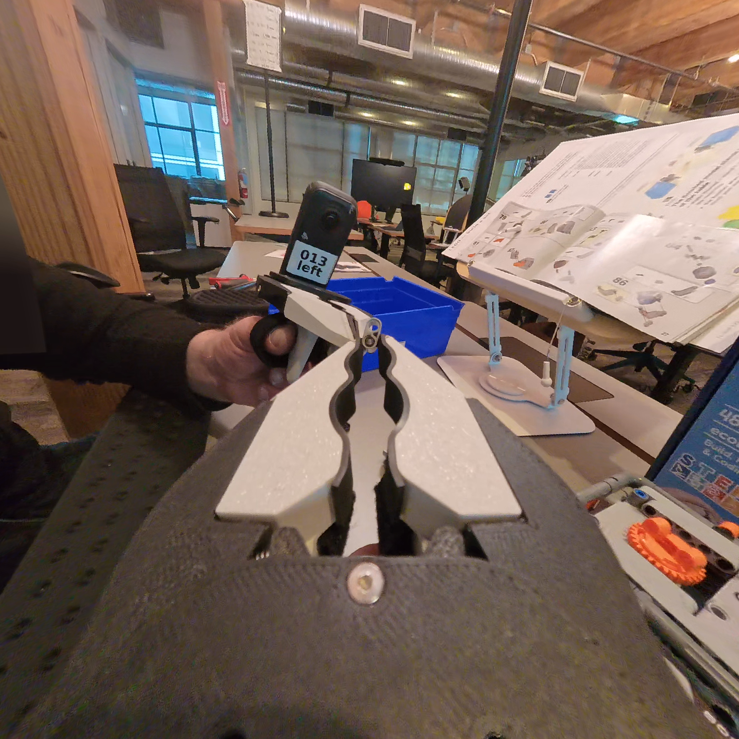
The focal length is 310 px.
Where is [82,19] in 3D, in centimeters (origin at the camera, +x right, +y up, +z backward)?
(-296.5, 362.6, -320.8)

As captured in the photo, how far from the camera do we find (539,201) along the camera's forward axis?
0.49m

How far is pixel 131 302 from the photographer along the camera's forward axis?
366 mm

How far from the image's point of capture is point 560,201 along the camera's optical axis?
46.0cm

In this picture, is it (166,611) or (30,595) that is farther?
(30,595)

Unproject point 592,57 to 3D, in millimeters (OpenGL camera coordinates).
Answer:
(3192, 4467, -4445)

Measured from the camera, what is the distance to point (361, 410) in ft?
1.39

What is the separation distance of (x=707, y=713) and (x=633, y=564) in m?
0.05

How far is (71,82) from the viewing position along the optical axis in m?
0.50

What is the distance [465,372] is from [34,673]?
0.53m

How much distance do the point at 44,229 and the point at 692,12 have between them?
237.03 inches

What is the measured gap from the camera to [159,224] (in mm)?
2261

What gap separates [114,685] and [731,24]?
23.585ft

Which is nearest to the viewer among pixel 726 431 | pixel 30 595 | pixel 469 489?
pixel 469 489

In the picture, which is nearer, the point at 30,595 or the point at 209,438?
the point at 30,595

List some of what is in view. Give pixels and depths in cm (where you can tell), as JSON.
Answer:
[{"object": "blue bin", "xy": [400, 308]}, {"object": "small grey two-hole link", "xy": [372, 332], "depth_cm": 14.0}, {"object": "open instruction booklet", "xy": [619, 224], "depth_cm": 35.7}, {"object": "white stand", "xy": [520, 400], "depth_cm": 46.6}]

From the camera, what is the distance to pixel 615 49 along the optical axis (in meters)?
4.13

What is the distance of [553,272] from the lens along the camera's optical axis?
14.34 inches
